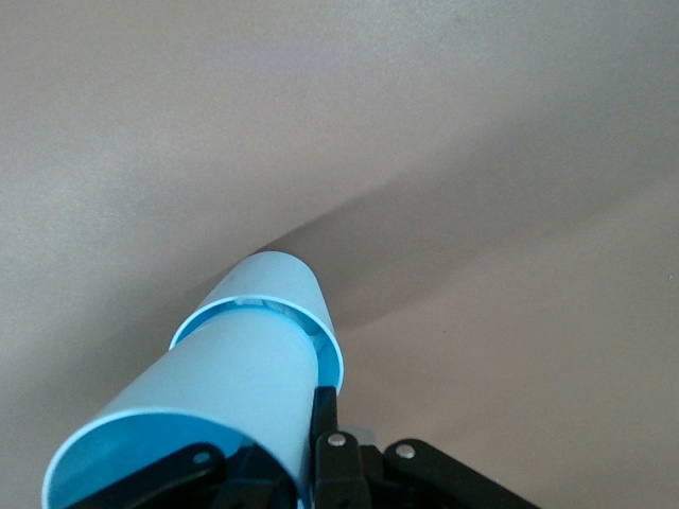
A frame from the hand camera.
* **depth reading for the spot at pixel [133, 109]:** 21.1 cm
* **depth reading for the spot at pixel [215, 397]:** 10.9 cm
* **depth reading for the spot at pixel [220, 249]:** 23.9 cm
